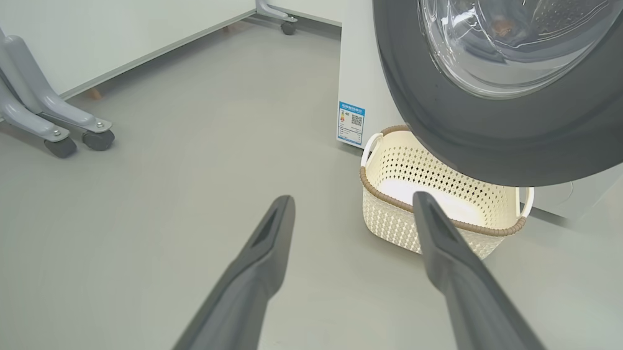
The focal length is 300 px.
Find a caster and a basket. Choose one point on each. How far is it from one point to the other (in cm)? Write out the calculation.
Caster: pixel (97, 141), depth ~ 69.7 cm
Basket: pixel (404, 170), depth ~ 66.8 cm
Gap in the image plane ~ 71.6 cm
Depth gap = 69.7 - 66.8 = 2.9 cm
Straight-line distance = sqrt(gap in the image plane**2 + depth gap**2) = sqrt(71.6**2 + 2.9**2) = 71.7 cm
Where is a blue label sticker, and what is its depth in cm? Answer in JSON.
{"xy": [351, 113], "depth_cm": 68.9}
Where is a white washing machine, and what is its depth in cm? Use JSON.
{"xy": [519, 20], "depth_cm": 47.3}
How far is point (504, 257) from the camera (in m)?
0.570
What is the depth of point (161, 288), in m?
0.476
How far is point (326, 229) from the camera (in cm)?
58.5
